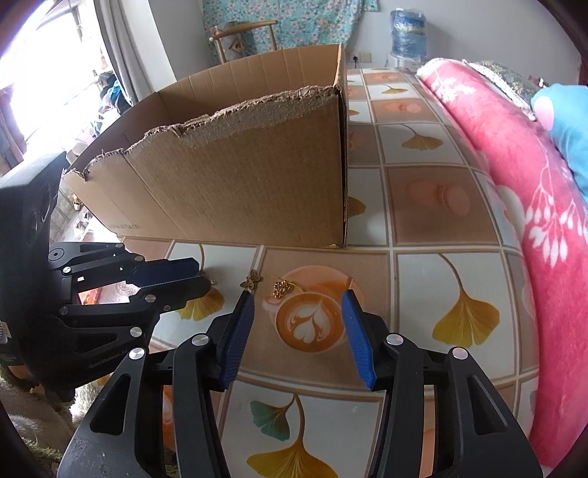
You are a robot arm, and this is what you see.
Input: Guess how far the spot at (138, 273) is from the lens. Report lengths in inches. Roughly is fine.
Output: 5 in
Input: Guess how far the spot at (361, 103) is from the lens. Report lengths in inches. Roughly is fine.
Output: 12 in
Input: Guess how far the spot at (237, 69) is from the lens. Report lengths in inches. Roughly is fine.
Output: 9 in
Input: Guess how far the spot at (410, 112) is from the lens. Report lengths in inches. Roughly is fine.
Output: 10 in
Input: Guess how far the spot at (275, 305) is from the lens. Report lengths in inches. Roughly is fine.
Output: 6 in
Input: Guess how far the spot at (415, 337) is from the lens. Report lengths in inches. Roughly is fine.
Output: 5 in
